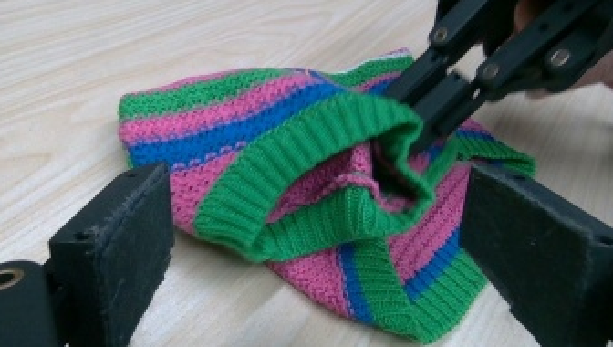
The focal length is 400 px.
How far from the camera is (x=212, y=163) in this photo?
0.152 meters

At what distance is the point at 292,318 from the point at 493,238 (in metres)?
0.086

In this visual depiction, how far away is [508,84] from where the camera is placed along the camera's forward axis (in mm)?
149

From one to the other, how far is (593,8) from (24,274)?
7.13 inches

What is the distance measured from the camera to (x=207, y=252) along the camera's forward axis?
0.521 feet

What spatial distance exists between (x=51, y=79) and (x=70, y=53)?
0.024 meters

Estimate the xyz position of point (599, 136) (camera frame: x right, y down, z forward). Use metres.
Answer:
(0.209, -0.027, 0.295)

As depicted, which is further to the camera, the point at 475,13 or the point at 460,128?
the point at 460,128

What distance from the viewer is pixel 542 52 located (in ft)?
0.474

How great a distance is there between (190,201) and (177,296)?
0.115ft

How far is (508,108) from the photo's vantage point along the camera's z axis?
288mm

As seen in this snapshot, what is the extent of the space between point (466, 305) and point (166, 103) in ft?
0.496

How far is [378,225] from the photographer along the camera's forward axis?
153 mm

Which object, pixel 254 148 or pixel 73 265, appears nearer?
pixel 73 265

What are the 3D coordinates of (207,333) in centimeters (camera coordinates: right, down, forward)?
(-3.5, 5.6, 13.9)

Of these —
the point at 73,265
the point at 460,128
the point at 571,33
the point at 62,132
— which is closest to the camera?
the point at 73,265

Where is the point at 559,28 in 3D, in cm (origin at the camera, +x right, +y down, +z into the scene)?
(8.9, -5.2, 14.3)

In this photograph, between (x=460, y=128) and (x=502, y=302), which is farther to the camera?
(x=460, y=128)

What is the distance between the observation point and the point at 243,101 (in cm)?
16.2

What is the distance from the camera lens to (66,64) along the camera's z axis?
0.683ft

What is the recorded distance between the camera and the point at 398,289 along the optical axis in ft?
0.505

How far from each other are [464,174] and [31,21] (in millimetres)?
268

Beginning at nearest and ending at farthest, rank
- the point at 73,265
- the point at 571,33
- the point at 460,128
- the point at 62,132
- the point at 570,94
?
the point at 73,265, the point at 571,33, the point at 62,132, the point at 460,128, the point at 570,94
